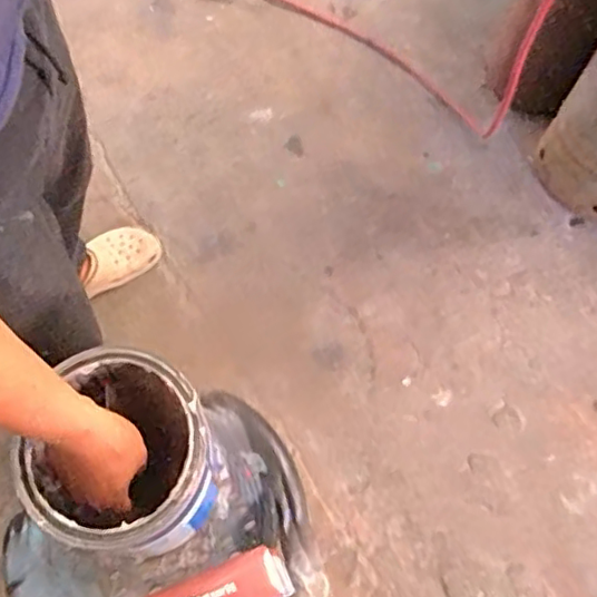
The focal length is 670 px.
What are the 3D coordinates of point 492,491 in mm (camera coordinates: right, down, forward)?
(319, 318, 1210)

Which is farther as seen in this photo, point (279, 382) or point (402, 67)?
point (402, 67)

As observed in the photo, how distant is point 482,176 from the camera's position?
1500 mm

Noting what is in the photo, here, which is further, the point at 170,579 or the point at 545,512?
the point at 545,512

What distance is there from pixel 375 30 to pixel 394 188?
1.647 feet

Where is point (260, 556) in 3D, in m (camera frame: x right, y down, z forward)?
(-0.043, 0.263, 0.718)

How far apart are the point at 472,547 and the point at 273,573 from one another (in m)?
0.555

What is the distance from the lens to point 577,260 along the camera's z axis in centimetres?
141.8

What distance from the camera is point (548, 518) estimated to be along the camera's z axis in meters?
1.208

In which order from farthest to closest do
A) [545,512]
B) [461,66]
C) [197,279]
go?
[461,66], [197,279], [545,512]

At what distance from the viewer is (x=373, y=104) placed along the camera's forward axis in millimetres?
1571

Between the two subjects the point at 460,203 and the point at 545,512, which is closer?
the point at 545,512

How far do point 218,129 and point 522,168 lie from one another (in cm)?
67.7

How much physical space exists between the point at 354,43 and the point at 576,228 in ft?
2.226

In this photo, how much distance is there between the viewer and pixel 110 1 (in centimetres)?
172.3

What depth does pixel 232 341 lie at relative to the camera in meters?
1.302

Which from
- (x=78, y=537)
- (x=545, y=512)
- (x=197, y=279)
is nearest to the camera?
(x=78, y=537)

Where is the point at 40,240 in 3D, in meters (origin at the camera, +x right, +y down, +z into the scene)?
(-0.242, -0.055, 0.596)

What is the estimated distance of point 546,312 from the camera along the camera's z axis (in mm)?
1377

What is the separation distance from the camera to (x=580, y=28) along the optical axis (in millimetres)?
1341

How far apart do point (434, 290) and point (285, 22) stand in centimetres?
81.8

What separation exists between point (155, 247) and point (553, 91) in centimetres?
89.0

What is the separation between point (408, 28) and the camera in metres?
1.724
